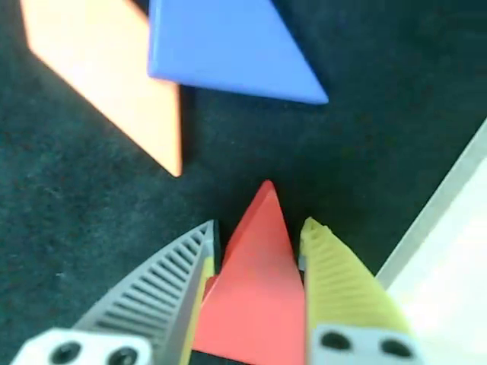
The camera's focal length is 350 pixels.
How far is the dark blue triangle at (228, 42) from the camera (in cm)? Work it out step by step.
True size ≈ 3.8 cm
Endpoints: (151, 31), (301, 53)
Apparent size = √((301 − 151)² + (53 − 31)²) = 152 px
Depth = focal length × true size / apparent size = 350 × 3.8 / 152 = 8.8 cm
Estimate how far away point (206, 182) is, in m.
0.111
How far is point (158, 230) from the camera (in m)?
0.119
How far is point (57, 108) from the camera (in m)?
0.101
